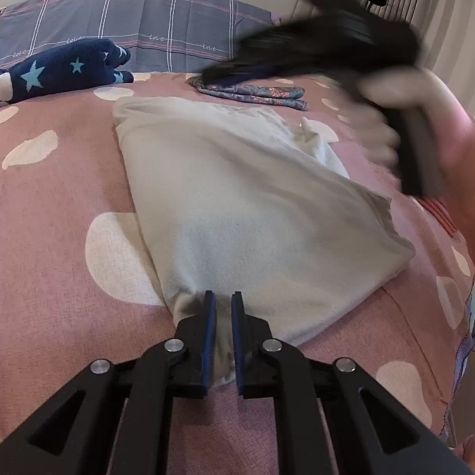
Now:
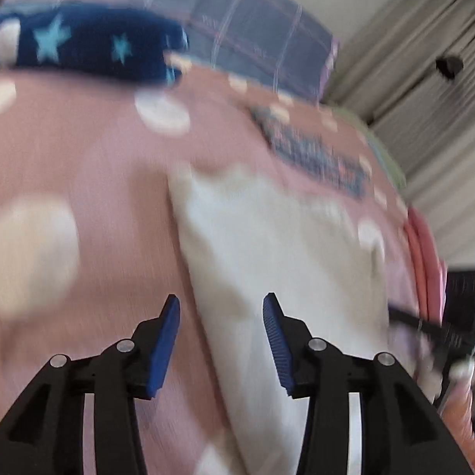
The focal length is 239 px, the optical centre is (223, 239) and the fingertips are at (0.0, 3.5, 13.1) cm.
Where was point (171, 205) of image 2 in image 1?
[115, 130]
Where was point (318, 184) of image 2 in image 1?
[247, 103]
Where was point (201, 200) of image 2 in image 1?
[132, 116]
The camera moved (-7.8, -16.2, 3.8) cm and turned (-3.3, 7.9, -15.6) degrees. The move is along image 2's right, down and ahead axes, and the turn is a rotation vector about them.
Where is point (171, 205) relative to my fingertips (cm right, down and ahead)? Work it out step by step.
Match in image 1: (115, 130)
Lens distortion: too large to triangulate
Depth: about 17.5 cm
Right of the camera = (x - centre x) * depth / focal length = (171 - 223) * 17.5 / 239 = -3.8 cm
Down from the camera = (y - centre y) * depth / focal length = (205 - 239) * 17.5 / 239 = -2.5 cm
Offset = (right, down, depth) - fingertips = (-3.8, -2.5, 17.5) - (0.0, 3.5, 13.1) = (-3.8, -6.0, 4.4) cm
Between the fingers? no
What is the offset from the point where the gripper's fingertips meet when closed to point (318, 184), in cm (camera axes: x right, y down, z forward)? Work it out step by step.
Match in image 1: (247, 103)
Lens distortion: too large to triangulate
Depth: about 31.1 cm
Right of the camera: about 13.4 cm
Down from the camera: about -7.8 cm
Offset = (right, down, depth) - fingertips = (13.4, -7.8, 31.1) - (0.0, 3.5, 13.1) = (13.4, -11.3, 18.0) cm
Between the fingers? no
